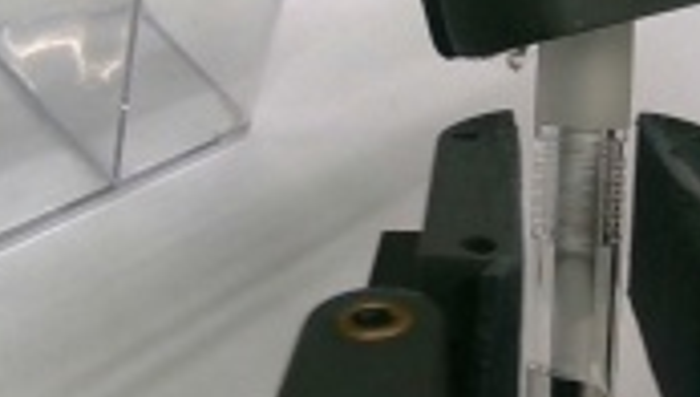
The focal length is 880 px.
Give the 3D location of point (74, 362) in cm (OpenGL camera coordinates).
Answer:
(-5.3, -3.2, -18.7)

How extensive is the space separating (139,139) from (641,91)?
17.6 centimetres

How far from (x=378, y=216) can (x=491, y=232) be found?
0.149m

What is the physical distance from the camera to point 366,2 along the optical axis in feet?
0.938

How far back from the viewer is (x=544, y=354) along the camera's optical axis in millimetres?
94

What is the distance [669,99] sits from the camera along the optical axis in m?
0.301

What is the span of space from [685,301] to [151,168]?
0.161m

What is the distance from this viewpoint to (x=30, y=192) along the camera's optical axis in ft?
0.641

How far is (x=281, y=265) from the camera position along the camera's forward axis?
0.700 ft

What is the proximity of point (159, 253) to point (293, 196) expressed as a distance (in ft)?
0.120

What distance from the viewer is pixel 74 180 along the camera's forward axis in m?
0.204

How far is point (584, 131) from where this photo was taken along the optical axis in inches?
3.74

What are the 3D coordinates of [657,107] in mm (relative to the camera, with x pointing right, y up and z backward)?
(108, 32, -295)

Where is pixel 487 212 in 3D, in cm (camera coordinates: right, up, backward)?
(1.4, -0.1, -8.5)

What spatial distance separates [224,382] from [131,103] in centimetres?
6.2

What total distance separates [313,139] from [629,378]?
10.4 cm

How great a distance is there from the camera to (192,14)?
186 mm

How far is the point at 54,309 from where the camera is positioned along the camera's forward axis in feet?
0.632
